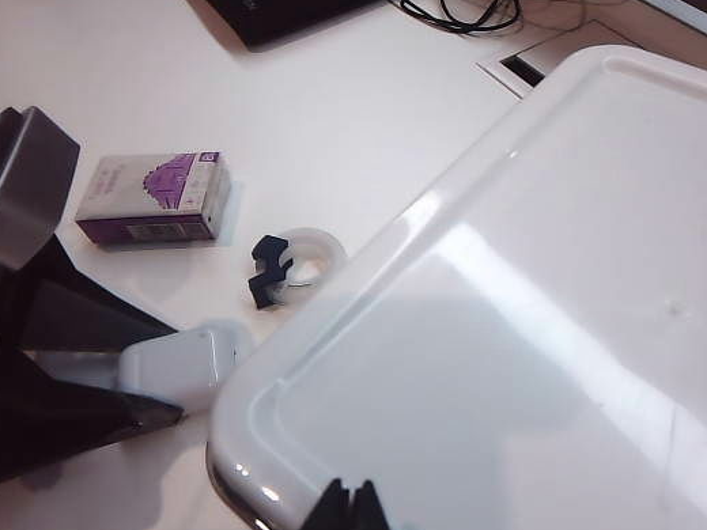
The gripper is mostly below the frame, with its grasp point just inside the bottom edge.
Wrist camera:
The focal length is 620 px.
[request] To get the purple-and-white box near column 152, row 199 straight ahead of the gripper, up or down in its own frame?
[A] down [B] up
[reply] [A]
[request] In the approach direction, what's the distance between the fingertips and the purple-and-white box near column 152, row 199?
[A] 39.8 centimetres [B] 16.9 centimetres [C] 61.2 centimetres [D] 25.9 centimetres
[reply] [D]
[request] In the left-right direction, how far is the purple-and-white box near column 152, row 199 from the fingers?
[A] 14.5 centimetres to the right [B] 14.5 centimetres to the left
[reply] [B]
